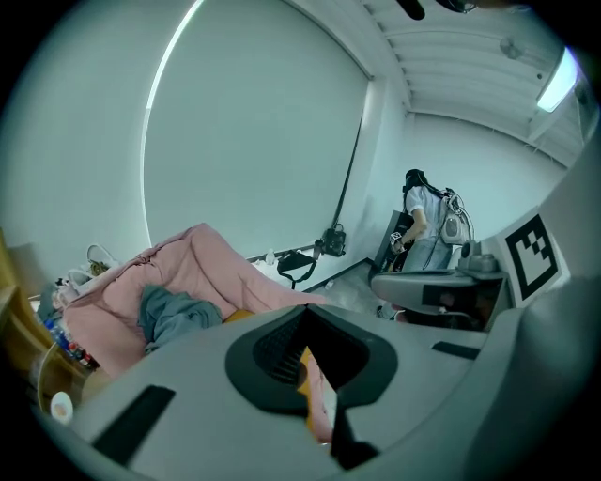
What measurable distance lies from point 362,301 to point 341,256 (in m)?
0.59

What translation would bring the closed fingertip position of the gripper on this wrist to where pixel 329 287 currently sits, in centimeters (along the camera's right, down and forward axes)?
(30.4, 52.5, 149.7)

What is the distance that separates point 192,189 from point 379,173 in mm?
1764

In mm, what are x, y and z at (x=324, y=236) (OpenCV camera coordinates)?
(252, -22, 1630)

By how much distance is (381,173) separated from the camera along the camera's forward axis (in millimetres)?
1466

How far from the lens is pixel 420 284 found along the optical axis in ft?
0.31

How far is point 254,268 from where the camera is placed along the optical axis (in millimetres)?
672

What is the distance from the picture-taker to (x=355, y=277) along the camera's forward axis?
1887mm

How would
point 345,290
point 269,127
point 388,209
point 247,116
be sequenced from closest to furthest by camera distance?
1. point 247,116
2. point 269,127
3. point 345,290
4. point 388,209

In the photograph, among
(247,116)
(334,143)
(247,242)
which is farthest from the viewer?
(334,143)

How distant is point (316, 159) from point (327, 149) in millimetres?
155

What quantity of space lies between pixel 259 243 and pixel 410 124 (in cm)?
263.8

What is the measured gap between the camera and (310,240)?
1.52m

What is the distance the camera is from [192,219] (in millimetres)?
685

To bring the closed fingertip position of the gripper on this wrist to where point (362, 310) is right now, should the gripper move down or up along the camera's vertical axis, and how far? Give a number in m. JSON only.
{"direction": "down", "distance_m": 0.738}

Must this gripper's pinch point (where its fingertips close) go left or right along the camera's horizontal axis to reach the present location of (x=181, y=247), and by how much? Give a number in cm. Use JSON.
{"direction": "left", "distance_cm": 47.1}

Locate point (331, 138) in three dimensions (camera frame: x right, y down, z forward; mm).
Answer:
(261, -894, 1104)

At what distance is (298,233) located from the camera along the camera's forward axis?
134.8 cm

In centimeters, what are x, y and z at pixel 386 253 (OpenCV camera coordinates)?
(101.8, 18.3, 157.5)

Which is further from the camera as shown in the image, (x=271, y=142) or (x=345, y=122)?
(x=345, y=122)

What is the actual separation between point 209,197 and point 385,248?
72.77 inches

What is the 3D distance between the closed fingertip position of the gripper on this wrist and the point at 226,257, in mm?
595

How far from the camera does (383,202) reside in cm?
180.3

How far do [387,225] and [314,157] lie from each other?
1.91 metres

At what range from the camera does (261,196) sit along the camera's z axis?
93.7cm

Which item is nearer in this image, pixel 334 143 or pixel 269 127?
pixel 269 127
